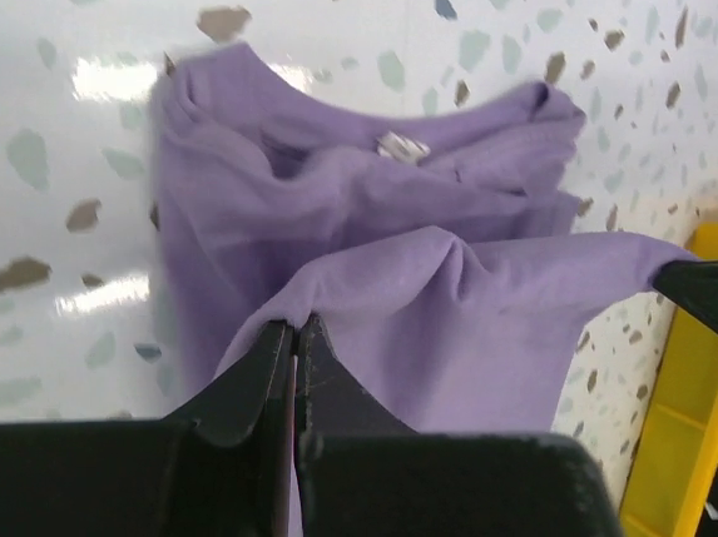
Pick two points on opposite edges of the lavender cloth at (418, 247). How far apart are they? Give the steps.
True size ≈ 21.3 cm
Edges: (160, 214), (650, 278)
Apparent size = √((650 − 160)² + (278 − 214)²) = 494 px
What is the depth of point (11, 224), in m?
0.165
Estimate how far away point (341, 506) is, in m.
0.030
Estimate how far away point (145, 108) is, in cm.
17.7
